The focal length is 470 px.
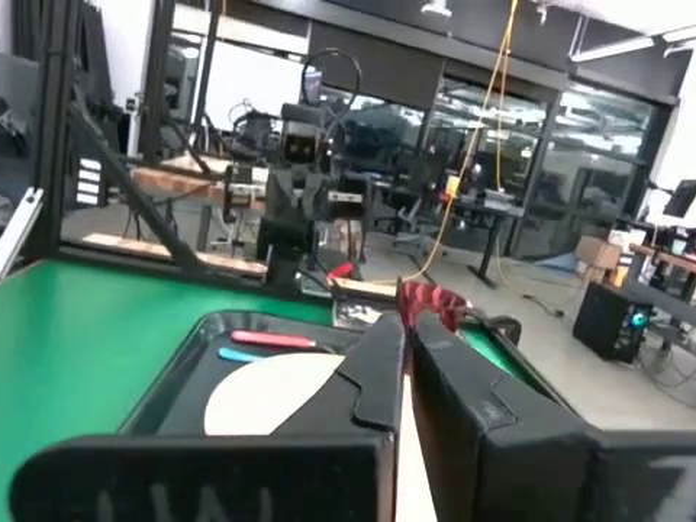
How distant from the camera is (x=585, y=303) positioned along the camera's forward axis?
3376 millimetres

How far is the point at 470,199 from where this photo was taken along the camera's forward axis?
403.0cm

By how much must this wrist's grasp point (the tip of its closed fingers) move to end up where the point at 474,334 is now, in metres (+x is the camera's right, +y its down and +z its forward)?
(0.194, 0.103, 0.663)

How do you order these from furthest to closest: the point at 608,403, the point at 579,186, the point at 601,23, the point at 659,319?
the point at 579,186
the point at 601,23
the point at 659,319
the point at 608,403

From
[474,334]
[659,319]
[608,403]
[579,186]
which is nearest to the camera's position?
[474,334]

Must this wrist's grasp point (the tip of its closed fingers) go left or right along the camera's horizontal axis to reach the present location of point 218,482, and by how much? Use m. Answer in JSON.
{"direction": "left", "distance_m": 0.025}

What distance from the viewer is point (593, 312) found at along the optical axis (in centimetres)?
329.3

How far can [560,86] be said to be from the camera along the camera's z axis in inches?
171.66

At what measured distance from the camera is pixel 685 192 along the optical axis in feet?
11.374

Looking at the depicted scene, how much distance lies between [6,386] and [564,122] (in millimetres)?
5009

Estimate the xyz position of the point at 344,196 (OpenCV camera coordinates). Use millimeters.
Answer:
(-4, -85, 627)

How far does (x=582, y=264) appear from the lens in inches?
195.07

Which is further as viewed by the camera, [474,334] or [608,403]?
[608,403]

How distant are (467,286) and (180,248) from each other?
11.582ft

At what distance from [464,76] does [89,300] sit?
4.267 meters

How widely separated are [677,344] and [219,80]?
12.383 ft

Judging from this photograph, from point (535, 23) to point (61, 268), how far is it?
180.14 inches

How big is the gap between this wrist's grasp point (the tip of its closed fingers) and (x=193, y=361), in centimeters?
44.6

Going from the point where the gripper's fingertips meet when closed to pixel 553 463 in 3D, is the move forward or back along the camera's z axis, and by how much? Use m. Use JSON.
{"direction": "back", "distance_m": 0.069}

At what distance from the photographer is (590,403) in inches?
95.58

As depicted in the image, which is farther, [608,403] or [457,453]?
[608,403]

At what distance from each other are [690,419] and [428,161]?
2512 millimetres

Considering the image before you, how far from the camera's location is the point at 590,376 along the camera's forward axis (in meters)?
2.789

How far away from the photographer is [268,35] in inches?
155.60

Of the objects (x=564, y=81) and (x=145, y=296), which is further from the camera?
(x=564, y=81)

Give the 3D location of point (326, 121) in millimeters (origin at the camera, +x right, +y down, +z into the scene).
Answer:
(-27, -184, 624)

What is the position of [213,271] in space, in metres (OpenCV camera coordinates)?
(-0.206, 0.017, 0.741)
